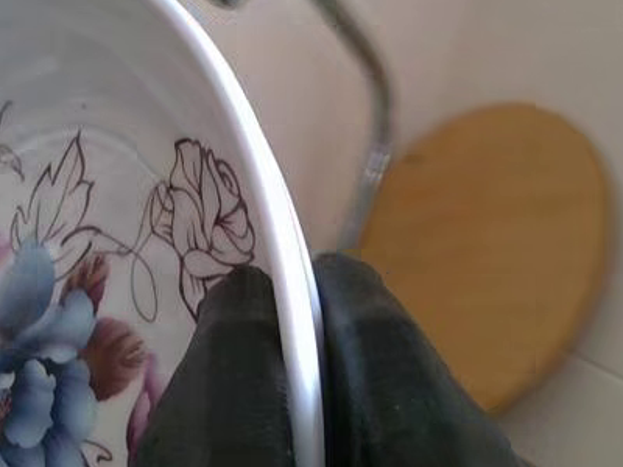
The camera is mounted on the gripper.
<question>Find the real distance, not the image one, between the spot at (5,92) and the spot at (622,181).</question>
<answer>Close to 427 millimeters.</answer>
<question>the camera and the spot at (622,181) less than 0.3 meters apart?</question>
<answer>no</answer>
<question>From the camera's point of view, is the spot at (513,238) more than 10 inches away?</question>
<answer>yes</answer>
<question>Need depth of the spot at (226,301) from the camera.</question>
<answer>The camera is 76 millimeters from the spot at (226,301).</answer>
